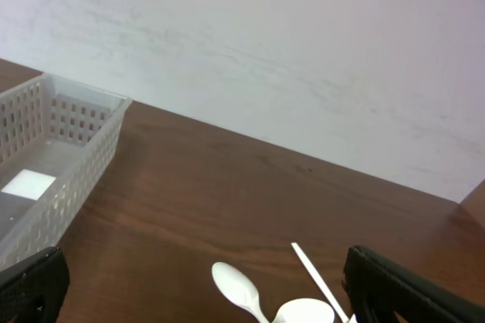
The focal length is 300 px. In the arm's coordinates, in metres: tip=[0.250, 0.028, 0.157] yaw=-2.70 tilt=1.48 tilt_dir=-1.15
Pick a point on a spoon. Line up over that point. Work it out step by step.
Spoon: at (237, 289)
Going straight down, the gripper lands: below the picture
Error right in the picture ≈ 0.079 m
Error up in the picture ≈ 0.127 m
Picture right, in the arm's axes = (cos(yaw), sin(yaw)) = (cos(-2.70), sin(-2.70)) = (-0.904, -0.427)
Picture up, in the arm's axes = (-sin(yaw), cos(yaw)) = (0.427, -0.904)
Move = error right × picture right + error up × picture up = 0.079 × (-0.904, -0.427) + 0.127 × (0.427, -0.904) = (-0.017, -0.149) m
New position = tip + move = (0.250, 0.028) + (-0.017, -0.149) = (0.233, -0.121) m
Distance to move = √((-0.017)² + (-0.149)²) = 0.150 m
Lined up already (within 0.02 m)? 0.150 ≥ 0.02, so no
